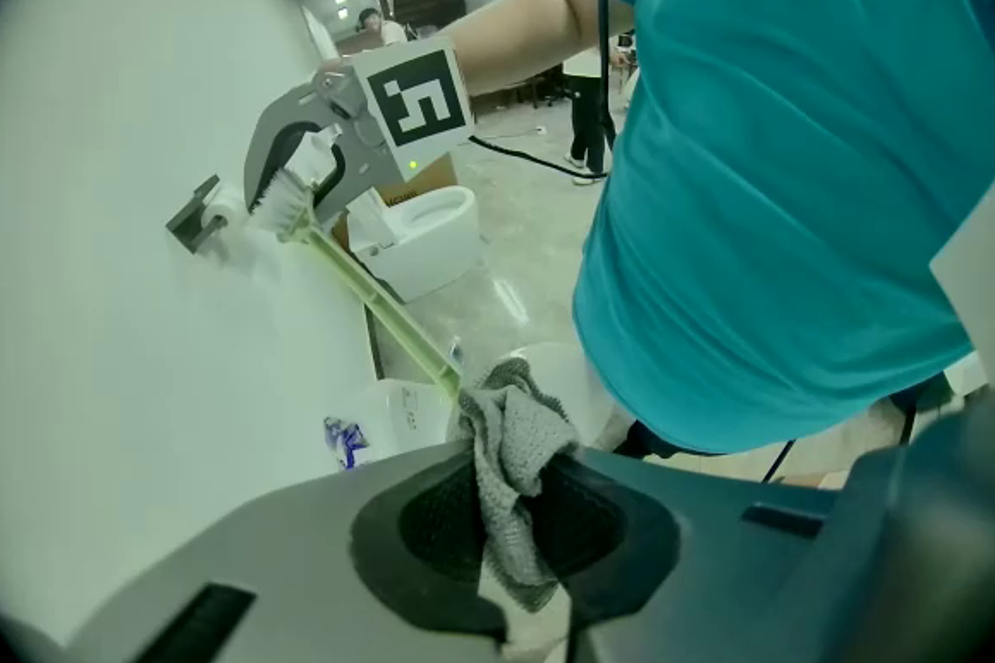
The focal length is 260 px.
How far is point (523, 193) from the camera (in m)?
1.925
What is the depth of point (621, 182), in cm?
22.9
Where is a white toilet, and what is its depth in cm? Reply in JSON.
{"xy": [418, 246], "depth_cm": 124.6}
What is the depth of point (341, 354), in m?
0.951
